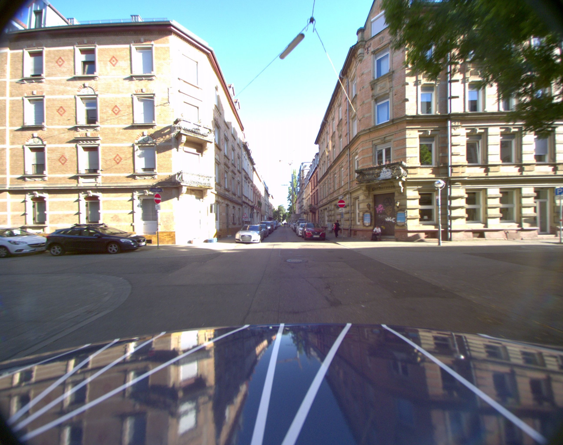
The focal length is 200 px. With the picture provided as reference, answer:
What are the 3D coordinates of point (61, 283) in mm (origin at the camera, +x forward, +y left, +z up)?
(5631, 6303, -1664)

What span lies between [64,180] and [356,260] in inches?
757

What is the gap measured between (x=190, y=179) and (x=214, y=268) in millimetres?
8314

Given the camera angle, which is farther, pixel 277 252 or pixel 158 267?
pixel 277 252

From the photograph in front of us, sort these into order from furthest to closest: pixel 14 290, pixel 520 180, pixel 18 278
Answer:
pixel 520 180 > pixel 18 278 > pixel 14 290

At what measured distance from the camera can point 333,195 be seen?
2415cm

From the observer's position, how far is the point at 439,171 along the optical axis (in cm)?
1326

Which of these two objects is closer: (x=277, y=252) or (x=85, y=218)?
(x=277, y=252)

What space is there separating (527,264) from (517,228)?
32.4ft

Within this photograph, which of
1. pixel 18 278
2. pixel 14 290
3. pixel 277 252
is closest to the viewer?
pixel 14 290

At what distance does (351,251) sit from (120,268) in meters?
9.77

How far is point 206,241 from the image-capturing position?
48.8 feet

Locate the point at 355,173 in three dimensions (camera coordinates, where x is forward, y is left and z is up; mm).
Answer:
(17413, -6439, 4501)

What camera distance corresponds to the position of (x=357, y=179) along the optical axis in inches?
646

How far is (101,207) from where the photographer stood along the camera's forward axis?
531 inches

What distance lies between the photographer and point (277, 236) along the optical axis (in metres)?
22.8

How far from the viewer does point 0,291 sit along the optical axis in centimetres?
493

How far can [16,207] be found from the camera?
44.6ft

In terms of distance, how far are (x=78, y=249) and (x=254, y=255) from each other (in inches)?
349

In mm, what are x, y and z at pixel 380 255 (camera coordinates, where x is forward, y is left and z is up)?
(8633, -4266, -1350)

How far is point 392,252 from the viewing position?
9.29 metres

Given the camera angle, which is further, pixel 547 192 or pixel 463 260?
pixel 547 192

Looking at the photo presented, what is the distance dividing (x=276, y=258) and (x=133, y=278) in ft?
17.3
